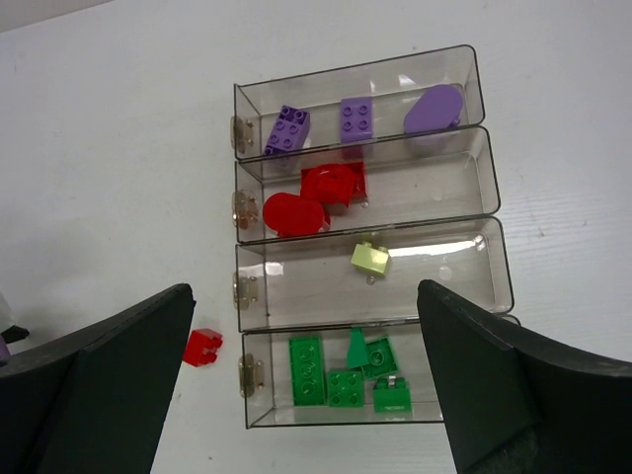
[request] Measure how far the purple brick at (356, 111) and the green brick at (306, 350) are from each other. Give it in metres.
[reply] about 0.244 m
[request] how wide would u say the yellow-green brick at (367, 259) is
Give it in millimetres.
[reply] about 22 mm
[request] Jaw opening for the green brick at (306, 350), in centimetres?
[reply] about 3.1 cm
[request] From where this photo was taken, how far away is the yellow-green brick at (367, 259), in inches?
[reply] about 14.0 in
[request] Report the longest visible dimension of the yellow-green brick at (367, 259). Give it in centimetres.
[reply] about 3.2 cm
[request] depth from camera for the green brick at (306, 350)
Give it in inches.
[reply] about 14.8 in
